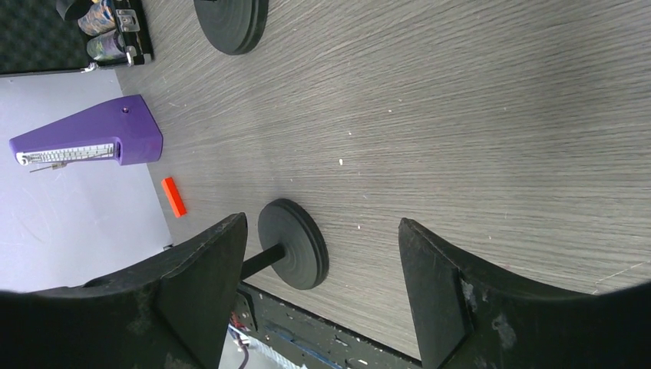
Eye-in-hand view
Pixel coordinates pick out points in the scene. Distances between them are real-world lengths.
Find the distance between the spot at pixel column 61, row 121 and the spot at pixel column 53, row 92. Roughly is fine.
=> approximately 20 centimetres
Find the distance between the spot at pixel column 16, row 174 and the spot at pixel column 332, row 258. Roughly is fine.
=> approximately 66 centimetres
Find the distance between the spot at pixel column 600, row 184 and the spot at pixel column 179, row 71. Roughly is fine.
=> approximately 48 centimetres
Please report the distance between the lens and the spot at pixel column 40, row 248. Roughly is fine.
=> approximately 65 centimetres
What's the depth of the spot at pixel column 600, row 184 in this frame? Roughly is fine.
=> approximately 17 centimetres
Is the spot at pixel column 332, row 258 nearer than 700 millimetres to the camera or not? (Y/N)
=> Y
